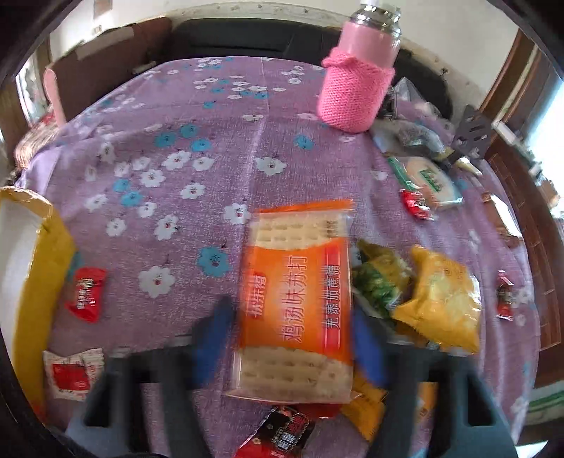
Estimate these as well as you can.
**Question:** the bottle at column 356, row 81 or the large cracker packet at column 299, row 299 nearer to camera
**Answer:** large cracker packet

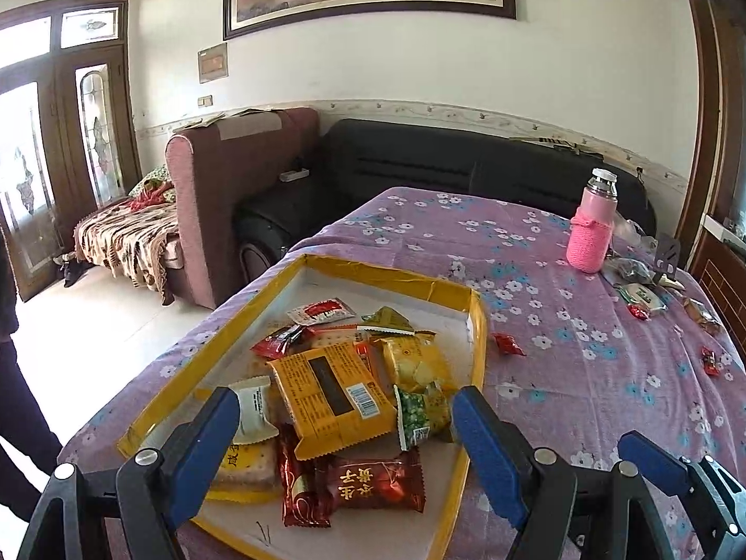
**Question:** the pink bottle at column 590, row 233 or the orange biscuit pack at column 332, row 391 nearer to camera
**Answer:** orange biscuit pack

